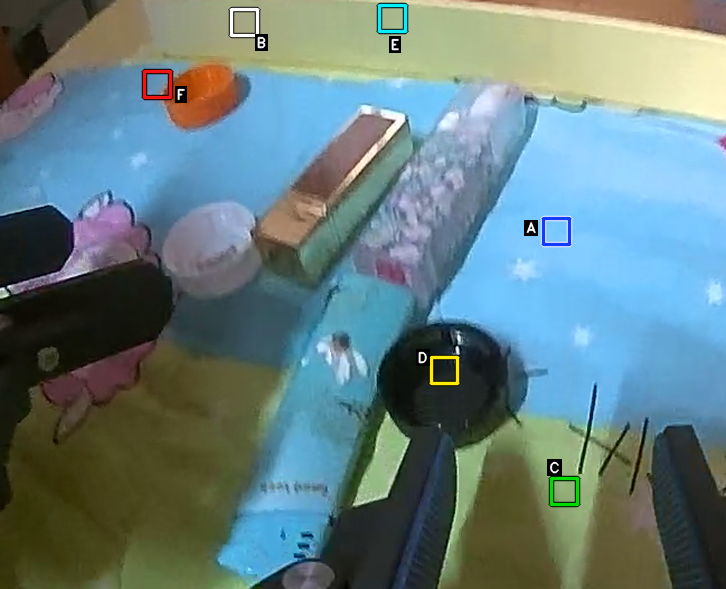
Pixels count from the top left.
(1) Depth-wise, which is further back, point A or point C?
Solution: Point A.
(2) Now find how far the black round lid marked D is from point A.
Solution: 61 millimeters.
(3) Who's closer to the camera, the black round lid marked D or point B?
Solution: The black round lid marked D.
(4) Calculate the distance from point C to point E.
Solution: 174 millimeters.
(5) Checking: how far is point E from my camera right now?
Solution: 235 millimeters.
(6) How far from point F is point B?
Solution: 52 millimeters.
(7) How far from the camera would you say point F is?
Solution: 292 millimeters.
